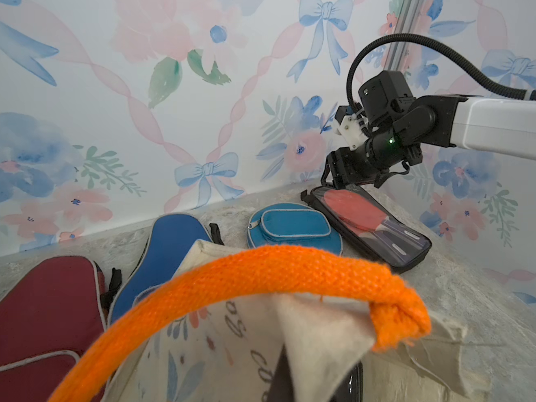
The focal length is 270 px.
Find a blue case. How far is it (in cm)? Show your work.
Pixel: (286, 223)
Opposite edges: (248, 223), (335, 230)
Span in pixels = √((335 − 248)² + (230 − 223)²) = 87 px
Actual span ≈ 17.9 cm
Distance = focal length × actual span ÷ span in pixels = 270 × 17.9 ÷ 87 = 55.6 cm
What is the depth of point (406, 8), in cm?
67.5
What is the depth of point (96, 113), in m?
0.441
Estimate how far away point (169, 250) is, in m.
0.464
